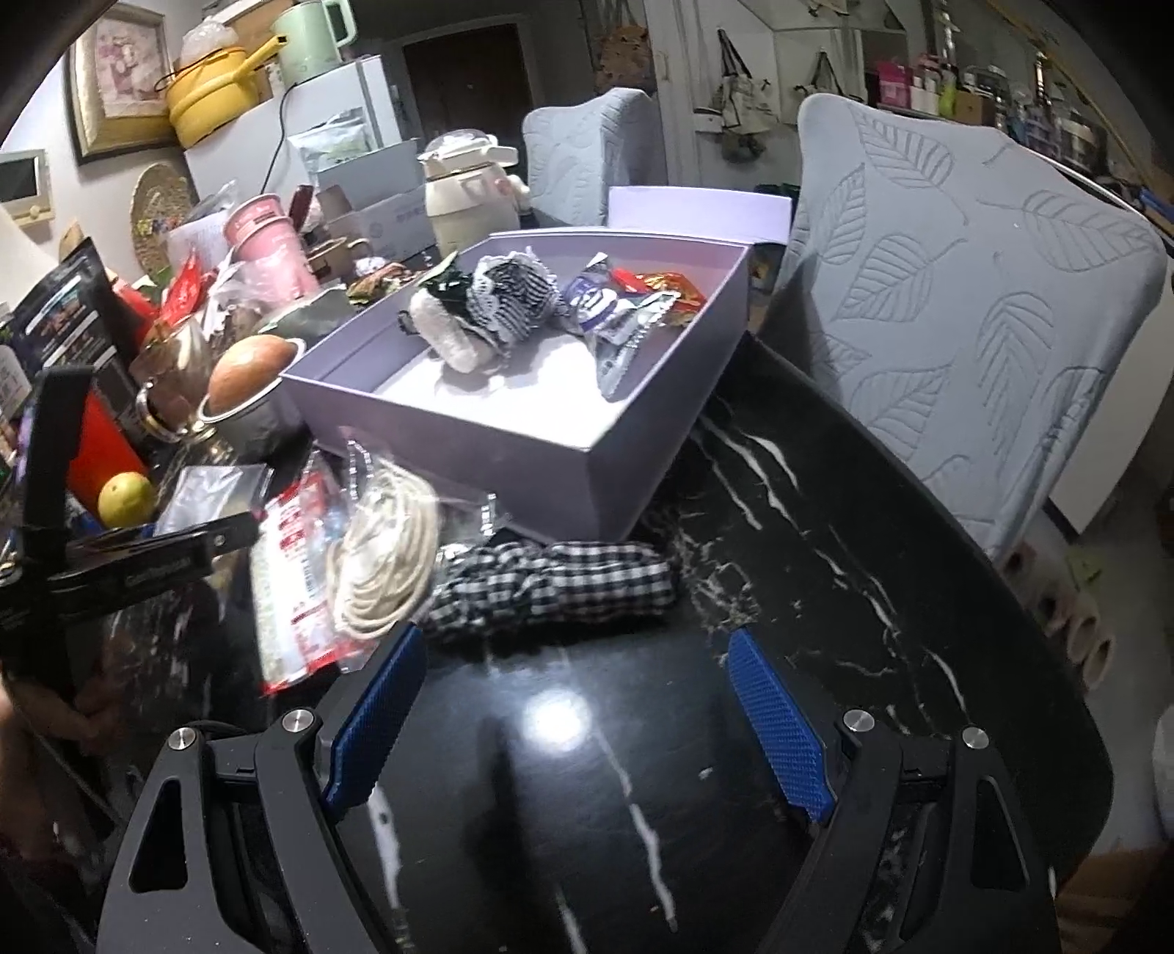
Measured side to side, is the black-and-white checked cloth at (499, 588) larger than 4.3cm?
Nope

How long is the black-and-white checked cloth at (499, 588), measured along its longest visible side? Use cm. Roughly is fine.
8cm

